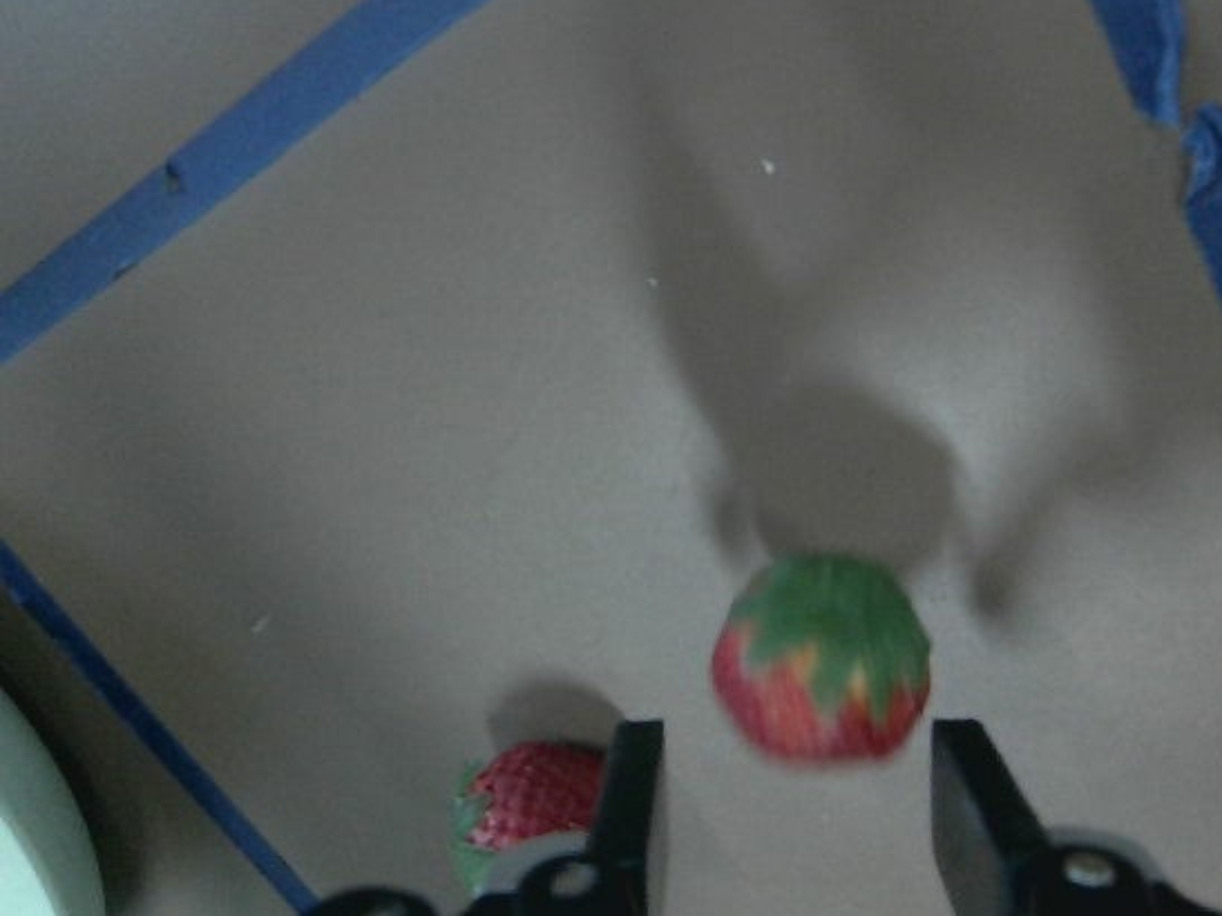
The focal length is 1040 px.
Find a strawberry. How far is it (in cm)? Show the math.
Location: (820, 651)
Endpoints: (713, 659), (928, 659)
Apparent span = 928 - 713 = 215 px
True span: about 3.2 cm
Distance from the camera = focal length * true span / apparent span = 1040 * 3.2 / 215 = 15.5 cm
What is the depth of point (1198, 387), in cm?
14.4
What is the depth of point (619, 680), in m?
0.193
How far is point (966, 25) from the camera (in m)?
0.131
